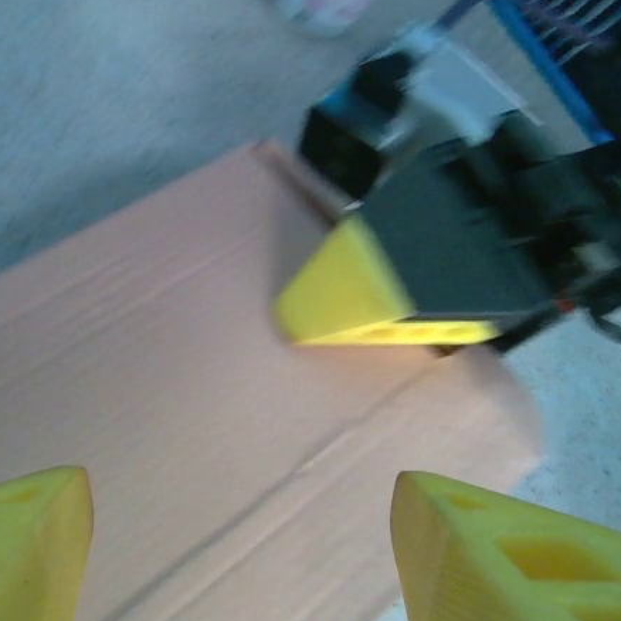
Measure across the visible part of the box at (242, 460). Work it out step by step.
Actual span ≈ 13.7 cm
Edges: (44, 254), (384, 608)
Span in the image = √((384 − 44)² + (608 − 254)²) = 491 px
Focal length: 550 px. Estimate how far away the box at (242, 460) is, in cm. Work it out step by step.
Distance = focal length × actual span ÷ span in the image = 550 × 13.7 ÷ 491 = 15.3 cm
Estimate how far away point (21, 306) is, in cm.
16.0
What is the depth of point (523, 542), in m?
0.07
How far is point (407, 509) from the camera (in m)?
0.09
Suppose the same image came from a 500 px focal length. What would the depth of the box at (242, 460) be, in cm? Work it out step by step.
Distance = focal length × actual span ÷ span in the image = 500 × 13.7 ÷ 491 = 14.0 cm
